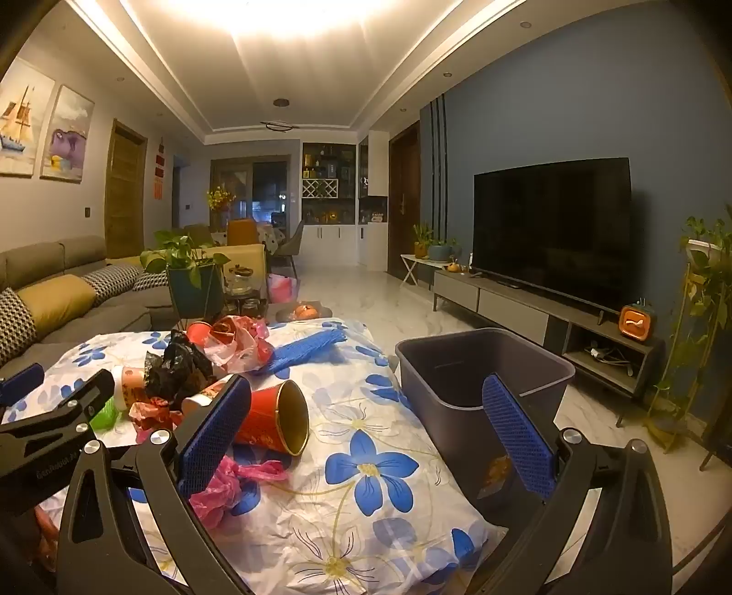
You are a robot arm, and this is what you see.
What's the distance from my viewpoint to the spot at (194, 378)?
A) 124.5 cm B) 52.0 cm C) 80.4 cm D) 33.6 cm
D
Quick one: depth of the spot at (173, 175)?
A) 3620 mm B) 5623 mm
A
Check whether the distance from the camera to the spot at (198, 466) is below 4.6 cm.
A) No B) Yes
A
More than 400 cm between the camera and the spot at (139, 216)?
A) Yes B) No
B
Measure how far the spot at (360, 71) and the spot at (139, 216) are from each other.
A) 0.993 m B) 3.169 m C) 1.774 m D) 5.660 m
B
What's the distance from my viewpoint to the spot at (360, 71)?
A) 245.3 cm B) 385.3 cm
A
